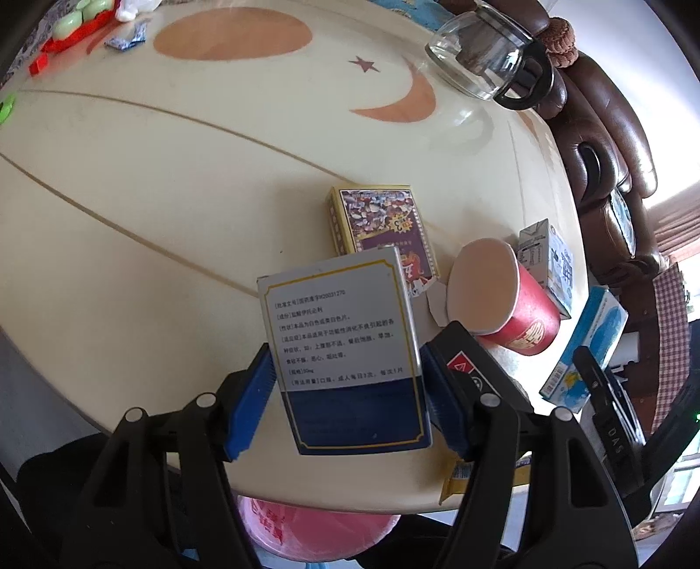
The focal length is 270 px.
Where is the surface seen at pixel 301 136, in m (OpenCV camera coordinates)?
(-0.037, -0.111, 0.183)

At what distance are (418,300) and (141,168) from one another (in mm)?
218

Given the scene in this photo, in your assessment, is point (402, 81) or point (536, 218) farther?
point (536, 218)

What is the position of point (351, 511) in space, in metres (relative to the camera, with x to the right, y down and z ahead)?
(0.001, 0.152, 0.130)

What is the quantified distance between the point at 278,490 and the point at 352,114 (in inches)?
11.41

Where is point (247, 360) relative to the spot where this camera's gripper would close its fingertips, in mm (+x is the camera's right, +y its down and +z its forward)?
(-55, 8, 4)

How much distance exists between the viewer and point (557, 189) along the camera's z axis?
35.5 centimetres

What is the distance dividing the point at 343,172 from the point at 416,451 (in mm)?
206

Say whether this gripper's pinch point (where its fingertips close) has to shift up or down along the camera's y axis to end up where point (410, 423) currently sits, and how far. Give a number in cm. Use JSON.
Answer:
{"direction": "down", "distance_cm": 2.1}

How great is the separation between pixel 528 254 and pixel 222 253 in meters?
0.255

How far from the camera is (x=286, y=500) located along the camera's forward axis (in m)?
0.119

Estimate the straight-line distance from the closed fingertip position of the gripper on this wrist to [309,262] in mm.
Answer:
61

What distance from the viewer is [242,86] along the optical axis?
0.176 m

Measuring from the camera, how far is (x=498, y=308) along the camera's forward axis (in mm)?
138

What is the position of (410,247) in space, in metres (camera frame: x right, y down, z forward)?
(0.037, -0.021, 0.163)

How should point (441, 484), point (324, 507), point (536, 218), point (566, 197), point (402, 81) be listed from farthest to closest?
point (566, 197)
point (536, 218)
point (402, 81)
point (441, 484)
point (324, 507)

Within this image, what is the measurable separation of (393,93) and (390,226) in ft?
0.624

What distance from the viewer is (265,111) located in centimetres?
17.7

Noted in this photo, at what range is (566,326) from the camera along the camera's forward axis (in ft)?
0.854

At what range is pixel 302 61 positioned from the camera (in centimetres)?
20.9

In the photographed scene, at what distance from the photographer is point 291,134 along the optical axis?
18.0 centimetres

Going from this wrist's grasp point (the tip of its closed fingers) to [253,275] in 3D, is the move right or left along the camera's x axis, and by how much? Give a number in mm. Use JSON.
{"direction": "left", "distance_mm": 55}

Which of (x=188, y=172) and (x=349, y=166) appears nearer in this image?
(x=188, y=172)

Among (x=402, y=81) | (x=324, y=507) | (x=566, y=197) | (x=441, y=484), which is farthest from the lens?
(x=566, y=197)

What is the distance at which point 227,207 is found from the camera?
15.0 centimetres

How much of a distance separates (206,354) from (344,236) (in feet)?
0.335
